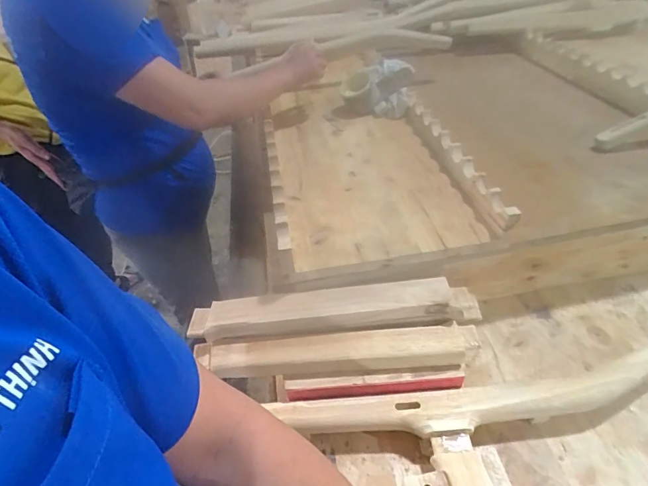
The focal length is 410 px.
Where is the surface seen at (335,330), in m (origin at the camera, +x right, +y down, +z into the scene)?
(0.017, 0.127, 0.587)

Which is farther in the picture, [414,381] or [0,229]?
[414,381]

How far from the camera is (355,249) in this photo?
2.040 ft

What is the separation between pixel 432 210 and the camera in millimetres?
670

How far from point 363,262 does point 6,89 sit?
3.978ft

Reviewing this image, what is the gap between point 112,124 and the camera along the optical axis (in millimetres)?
789

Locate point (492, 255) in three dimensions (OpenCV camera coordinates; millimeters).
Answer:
(263, 19, 634)

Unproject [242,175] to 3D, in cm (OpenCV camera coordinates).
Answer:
(-24.7, -20.7, 123.8)

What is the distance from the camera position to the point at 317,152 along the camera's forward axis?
2.829 feet

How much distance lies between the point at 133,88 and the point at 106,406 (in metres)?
0.73

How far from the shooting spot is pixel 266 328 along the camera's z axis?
588 millimetres

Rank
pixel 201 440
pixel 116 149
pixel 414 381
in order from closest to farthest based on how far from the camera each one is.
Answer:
pixel 201 440
pixel 414 381
pixel 116 149

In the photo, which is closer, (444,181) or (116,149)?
(444,181)

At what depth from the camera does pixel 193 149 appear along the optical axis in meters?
1.00

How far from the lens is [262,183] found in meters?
1.19

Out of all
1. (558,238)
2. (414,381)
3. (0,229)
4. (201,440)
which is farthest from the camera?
(558,238)

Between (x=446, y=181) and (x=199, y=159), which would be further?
(x=199, y=159)

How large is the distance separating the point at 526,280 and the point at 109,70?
2.814ft

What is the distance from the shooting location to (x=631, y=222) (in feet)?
2.10

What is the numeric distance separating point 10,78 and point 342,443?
1.33m

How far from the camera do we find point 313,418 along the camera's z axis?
0.55 m

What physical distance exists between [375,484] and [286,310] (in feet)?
0.84

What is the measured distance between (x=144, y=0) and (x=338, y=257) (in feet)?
2.57
